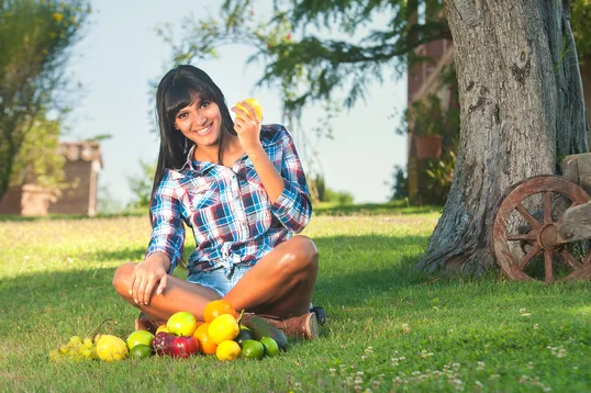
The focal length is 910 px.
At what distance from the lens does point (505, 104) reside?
7.08 meters

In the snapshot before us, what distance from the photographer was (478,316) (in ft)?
17.0

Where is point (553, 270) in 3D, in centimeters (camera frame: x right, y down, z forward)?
(189, 54, 663)

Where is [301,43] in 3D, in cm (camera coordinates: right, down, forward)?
(10, -266, 1576)

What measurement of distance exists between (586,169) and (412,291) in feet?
5.02

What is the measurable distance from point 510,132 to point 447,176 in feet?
28.9

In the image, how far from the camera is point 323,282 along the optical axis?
298 inches

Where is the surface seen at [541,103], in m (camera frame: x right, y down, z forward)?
(1.91, -0.72, 7.04)

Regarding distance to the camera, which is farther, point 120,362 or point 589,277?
point 589,277

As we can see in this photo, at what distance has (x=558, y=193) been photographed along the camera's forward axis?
6651mm

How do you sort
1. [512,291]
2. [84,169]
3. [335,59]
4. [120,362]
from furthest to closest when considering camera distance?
[84,169] → [335,59] → [512,291] → [120,362]

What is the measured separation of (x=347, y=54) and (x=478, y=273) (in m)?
9.49

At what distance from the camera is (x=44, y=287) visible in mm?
8891

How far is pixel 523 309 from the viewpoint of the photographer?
17.1ft

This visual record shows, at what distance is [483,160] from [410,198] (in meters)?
10.5

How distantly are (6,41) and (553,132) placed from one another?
56.5ft

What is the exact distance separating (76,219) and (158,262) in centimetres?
1419

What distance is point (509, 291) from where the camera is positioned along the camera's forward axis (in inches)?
245

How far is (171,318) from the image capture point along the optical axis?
15.6ft

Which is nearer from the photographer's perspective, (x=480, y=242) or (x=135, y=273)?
(x=135, y=273)

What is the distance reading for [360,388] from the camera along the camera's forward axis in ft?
11.8

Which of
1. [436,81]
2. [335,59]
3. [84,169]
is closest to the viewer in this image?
[335,59]

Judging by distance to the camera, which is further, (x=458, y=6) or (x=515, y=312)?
(x=458, y=6)
